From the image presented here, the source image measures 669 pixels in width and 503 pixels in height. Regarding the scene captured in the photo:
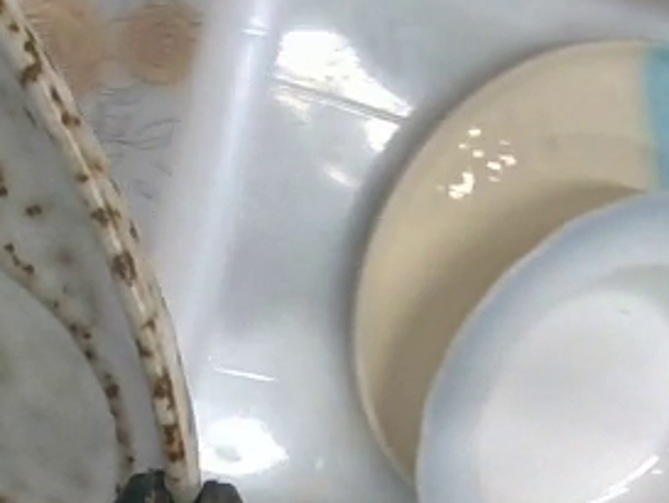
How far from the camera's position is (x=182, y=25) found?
13.60 inches

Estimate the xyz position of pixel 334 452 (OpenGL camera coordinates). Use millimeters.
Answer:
(0, -83, -395)

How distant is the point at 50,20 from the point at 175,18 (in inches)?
1.71

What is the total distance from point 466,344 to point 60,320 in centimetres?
22.7

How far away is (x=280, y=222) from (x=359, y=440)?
0.322 ft

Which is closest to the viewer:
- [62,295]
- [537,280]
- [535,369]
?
[62,295]

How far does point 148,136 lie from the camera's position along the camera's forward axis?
0.347 meters

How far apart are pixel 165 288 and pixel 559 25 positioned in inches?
8.94

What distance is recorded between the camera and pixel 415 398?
0.387m

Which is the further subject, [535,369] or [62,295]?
[535,369]

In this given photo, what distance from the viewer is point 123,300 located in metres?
0.122

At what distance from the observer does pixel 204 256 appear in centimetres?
23.0

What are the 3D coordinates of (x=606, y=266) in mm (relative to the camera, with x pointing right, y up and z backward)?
(99, -7, -377)

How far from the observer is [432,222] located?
0.382 meters

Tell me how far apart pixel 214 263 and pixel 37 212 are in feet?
0.313

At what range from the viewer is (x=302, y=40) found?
0.361 metres

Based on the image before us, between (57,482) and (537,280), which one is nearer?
(57,482)

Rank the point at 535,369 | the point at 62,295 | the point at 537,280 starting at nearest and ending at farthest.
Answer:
1. the point at 62,295
2. the point at 537,280
3. the point at 535,369

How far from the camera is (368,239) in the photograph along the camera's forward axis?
37.0cm

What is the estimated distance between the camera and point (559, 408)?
0.420 meters

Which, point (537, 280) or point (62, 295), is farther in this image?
point (537, 280)

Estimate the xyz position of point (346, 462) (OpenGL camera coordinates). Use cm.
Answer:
(0.5, -8.7, -39.8)
